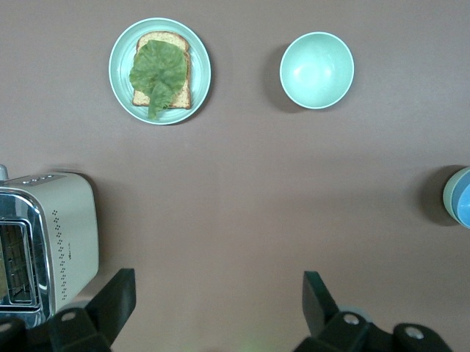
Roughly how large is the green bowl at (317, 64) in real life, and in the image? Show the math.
Real span ≈ 13.5 cm
Edge pixels: (316, 32), (316, 108)
Apparent span = 108 - 32 = 76 px
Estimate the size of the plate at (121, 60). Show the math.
Real span ≈ 20.0 cm
Edge pixels: (160, 17), (160, 124)
Apparent span = 124 - 17 = 107 px
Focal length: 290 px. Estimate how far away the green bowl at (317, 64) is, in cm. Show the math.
Depth = focal length × real span / apparent span = 290 × 13.5 / 76 = 51.5 cm
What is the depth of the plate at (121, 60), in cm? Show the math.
Depth = focal length × real span / apparent span = 290 × 20.0 / 107 = 54.2 cm
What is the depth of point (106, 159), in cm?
60.8
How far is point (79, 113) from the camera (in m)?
0.59
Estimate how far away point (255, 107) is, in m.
0.58
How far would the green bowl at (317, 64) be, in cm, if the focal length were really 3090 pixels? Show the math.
Depth = focal length × real span / apparent span = 3090 × 13.5 / 76 = 548.9 cm
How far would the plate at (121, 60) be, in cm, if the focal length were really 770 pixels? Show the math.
Depth = focal length × real span / apparent span = 770 × 20.0 / 107 = 143.9 cm
